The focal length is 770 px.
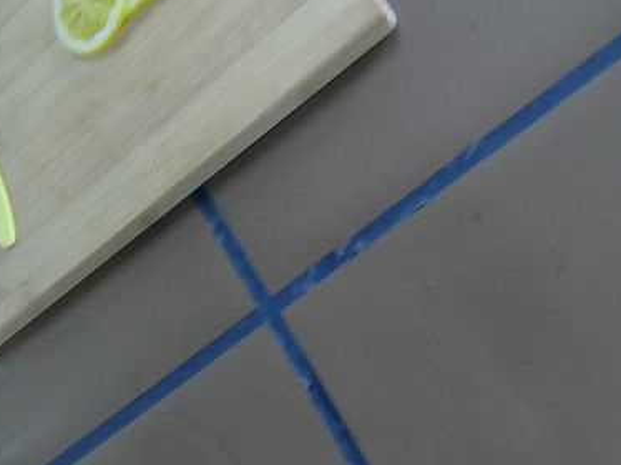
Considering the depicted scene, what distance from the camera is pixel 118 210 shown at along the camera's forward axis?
1.463ft

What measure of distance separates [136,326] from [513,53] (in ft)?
0.840

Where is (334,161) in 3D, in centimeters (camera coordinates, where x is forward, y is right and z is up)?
(41.7, 1.3, 3.8)

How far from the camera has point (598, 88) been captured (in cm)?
37.0

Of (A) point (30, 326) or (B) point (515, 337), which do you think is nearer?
(B) point (515, 337)

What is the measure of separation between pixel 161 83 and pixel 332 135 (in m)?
0.106

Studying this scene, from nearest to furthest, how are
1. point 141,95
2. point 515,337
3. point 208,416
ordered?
1. point 515,337
2. point 208,416
3. point 141,95

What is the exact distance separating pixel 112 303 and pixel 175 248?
0.053 m

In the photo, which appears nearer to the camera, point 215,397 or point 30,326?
point 215,397

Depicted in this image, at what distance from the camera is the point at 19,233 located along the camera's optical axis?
471mm

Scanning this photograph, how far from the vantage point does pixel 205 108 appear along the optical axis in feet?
1.423

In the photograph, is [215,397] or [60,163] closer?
[215,397]

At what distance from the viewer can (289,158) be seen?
428 millimetres

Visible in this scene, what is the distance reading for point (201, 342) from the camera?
1.416ft

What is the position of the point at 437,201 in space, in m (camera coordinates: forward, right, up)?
(0.391, 0.065, 0.015)

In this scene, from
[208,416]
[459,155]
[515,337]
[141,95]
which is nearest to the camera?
[515,337]

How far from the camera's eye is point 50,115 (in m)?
0.475

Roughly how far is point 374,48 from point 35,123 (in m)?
0.214

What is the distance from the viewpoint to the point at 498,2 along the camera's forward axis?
1.297ft

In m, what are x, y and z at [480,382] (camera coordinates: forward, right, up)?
(0.369, 0.083, -0.073)

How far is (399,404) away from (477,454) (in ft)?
0.149

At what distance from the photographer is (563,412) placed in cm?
35.3

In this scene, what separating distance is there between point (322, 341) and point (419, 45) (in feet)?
0.534
